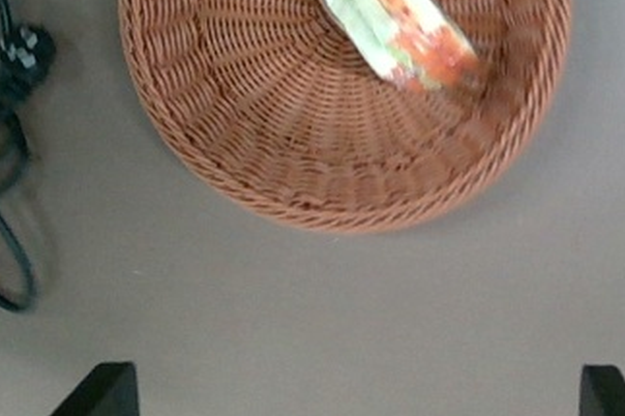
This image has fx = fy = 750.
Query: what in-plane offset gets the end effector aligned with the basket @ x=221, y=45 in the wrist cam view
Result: Move the gripper 13 centimetres to the left and 5 centimetres up.
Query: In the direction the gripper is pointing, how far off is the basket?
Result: 38 centimetres.
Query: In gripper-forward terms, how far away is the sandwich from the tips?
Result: Still 27 centimetres.
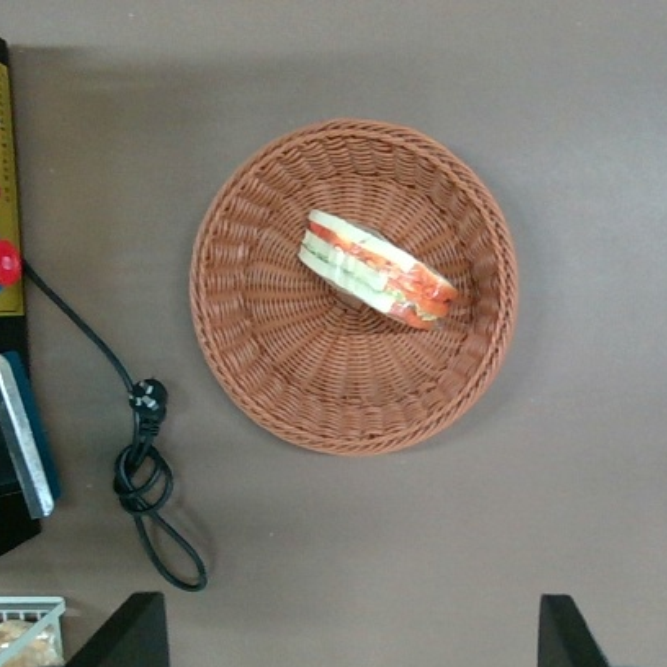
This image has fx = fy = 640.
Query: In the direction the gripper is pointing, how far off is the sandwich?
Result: 35 centimetres.
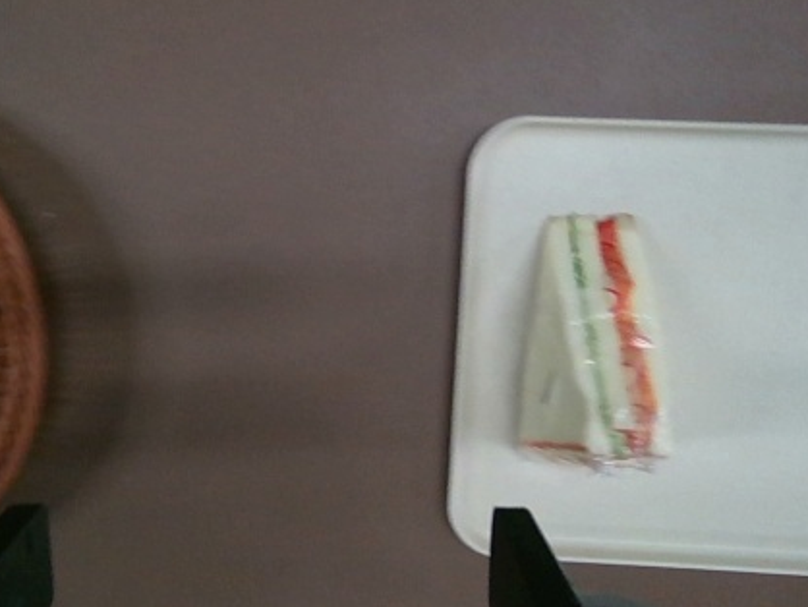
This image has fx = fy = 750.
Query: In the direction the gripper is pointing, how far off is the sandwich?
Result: 26 centimetres.
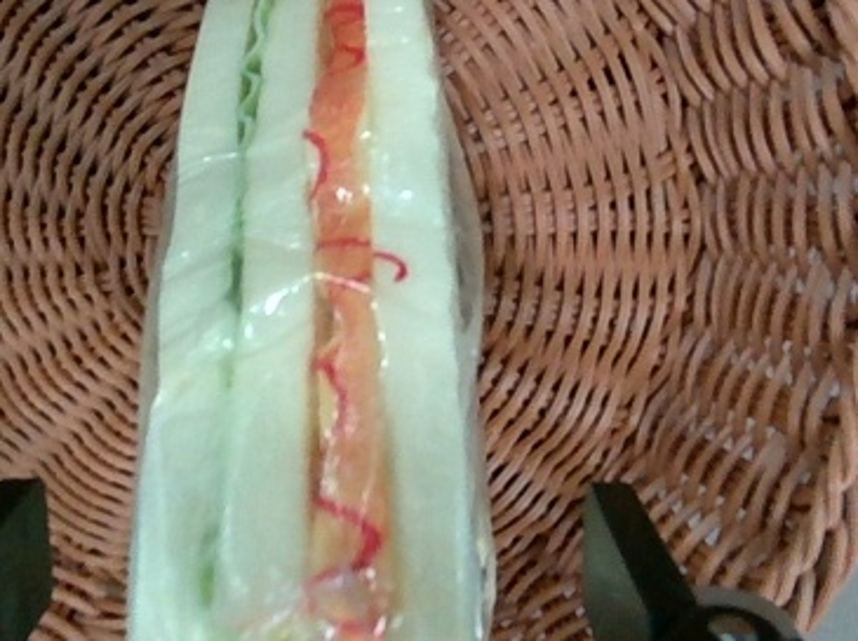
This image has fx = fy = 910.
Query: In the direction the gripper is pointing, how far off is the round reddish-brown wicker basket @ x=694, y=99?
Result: 6 centimetres.
